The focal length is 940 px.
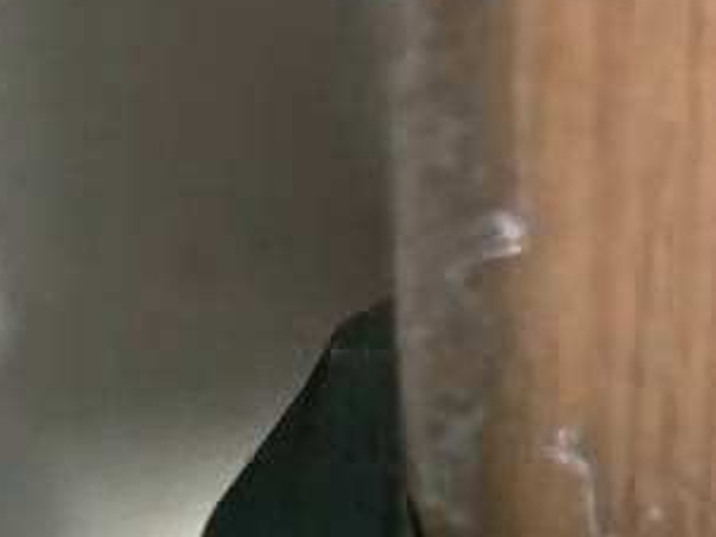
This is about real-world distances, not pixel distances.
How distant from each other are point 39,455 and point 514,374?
59 mm

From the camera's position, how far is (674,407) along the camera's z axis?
0.053m

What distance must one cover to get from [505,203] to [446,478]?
0.057 feet

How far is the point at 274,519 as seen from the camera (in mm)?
64

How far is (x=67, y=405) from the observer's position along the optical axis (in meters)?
0.098

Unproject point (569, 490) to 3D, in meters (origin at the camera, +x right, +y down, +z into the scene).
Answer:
(0.012, 0.013, 0.054)

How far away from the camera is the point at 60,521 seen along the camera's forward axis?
9.7cm

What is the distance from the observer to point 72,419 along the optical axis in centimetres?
9.8

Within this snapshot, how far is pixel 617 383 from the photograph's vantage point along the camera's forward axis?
53mm

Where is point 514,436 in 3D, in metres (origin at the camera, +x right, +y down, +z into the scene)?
(0.009, 0.010, 0.054)

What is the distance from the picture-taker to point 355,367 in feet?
0.242

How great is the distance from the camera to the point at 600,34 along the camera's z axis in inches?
1.99

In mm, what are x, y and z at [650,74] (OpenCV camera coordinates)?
(16, -11, 50)

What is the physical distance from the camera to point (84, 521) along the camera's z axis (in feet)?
0.325
